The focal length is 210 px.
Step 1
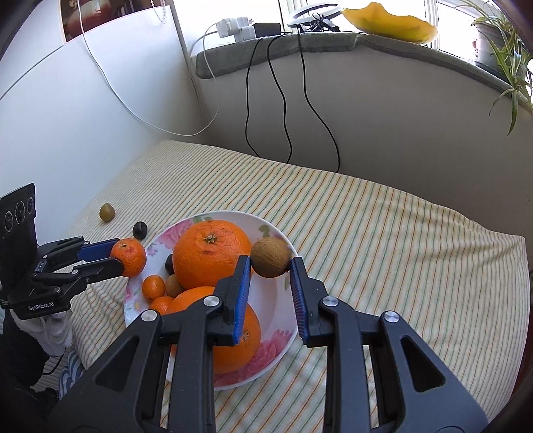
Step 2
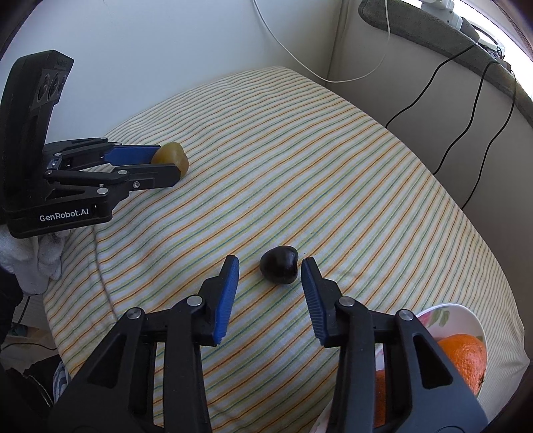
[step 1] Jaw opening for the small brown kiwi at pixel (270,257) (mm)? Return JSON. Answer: {"answer_mm": 24}
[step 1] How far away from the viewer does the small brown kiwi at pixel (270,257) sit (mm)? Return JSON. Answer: {"answer_mm": 113}
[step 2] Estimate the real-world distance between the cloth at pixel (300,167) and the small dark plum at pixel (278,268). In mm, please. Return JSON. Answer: {"answer_mm": 96}
